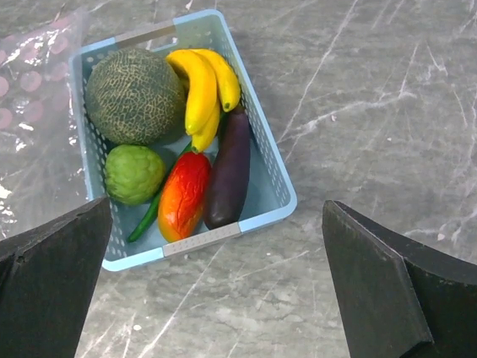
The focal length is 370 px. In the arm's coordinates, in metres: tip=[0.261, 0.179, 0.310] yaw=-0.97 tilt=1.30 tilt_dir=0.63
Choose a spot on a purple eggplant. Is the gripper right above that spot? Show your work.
Purple eggplant: at (227, 188)
Where the gripper would land: (257, 285)
Offset right in the picture ≈ -0.025 m
Offset up in the picture ≈ 0.094 m
Picture right, in the arm's axes = (cos(yaw), sin(yaw)) = (cos(-0.97), sin(-0.97)) = (0.565, -0.825)
Picture up, in the arm's axes = (-sin(yaw), cos(yaw)) = (0.825, 0.565)
Move = offset right · picture right + offset up · picture up = -0.025 · (0.565, -0.825) + 0.094 · (0.825, 0.565) = (0.063, 0.074) m
New position = tip + move = (0.261, 0.179) + (0.063, 0.074) = (0.324, 0.253) m
Distance to move = √(0.063² + 0.074²) = 0.097 m
Lined up (within 0.02 m)? 0.097 ≥ 0.02, so no
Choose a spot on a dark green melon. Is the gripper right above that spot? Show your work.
Dark green melon: at (135, 95)
Where the gripper would land: (257, 285)
Offset right in the picture ≈ -0.124 m
Offset up in the picture ≈ 0.189 m
Picture right, in the arm's axes = (cos(yaw), sin(yaw)) = (cos(-0.97), sin(-0.97)) = (0.565, -0.825)
Picture up, in the arm's axes = (-sin(yaw), cos(yaw)) = (0.825, 0.565)
Move = offset right · picture right + offset up · picture up = -0.124 · (0.565, -0.825) + 0.189 · (0.825, 0.565) = (0.086, 0.209) m
New position = tip + move = (0.261, 0.179) + (0.086, 0.209) = (0.347, 0.388) m
Distance to move = √(0.086² + 0.209²) = 0.226 m
Lined up (within 0.02 m)? 0.226 ≥ 0.02, so no
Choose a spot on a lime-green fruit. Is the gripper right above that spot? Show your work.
Lime-green fruit: at (135, 169)
Where the gripper would land: (257, 285)
Offset right in the picture ≈ -0.130 m
Offset up in the picture ≈ 0.118 m
Picture right, in the arm's axes = (cos(yaw), sin(yaw)) = (cos(-0.97), sin(-0.97)) = (0.565, -0.825)
Picture up, in the arm's axes = (-sin(yaw), cos(yaw)) = (0.825, 0.565)
Move = offset right · picture right + offset up · picture up = -0.130 · (0.565, -0.825) + 0.118 · (0.825, 0.565) = (0.024, 0.174) m
New position = tip + move = (0.261, 0.179) + (0.024, 0.174) = (0.285, 0.353) m
Distance to move = √(0.024² + 0.174²) = 0.176 m
Lined up (within 0.02 m)? 0.176 ≥ 0.02, so no
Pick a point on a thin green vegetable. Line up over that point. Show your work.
Thin green vegetable: at (148, 219)
Where the gripper would land: (257, 285)
Offset right in the picture ≈ -0.130 m
Offset up in the picture ≈ 0.074 m
Picture right, in the arm's axes = (cos(yaw), sin(yaw)) = (cos(-0.97), sin(-0.97)) = (0.565, -0.825)
Picture up, in the arm's axes = (-sin(yaw), cos(yaw)) = (0.825, 0.565)
Move = offset right · picture right + offset up · picture up = -0.130 · (0.565, -0.825) + 0.074 · (0.825, 0.565) = (-0.012, 0.149) m
New position = tip + move = (0.261, 0.179) + (-0.012, 0.149) = (0.249, 0.328) m
Distance to move = √((-0.012)² + 0.149²) = 0.149 m
Lined up already (within 0.02 m)? 0.149 ≥ 0.02, so no
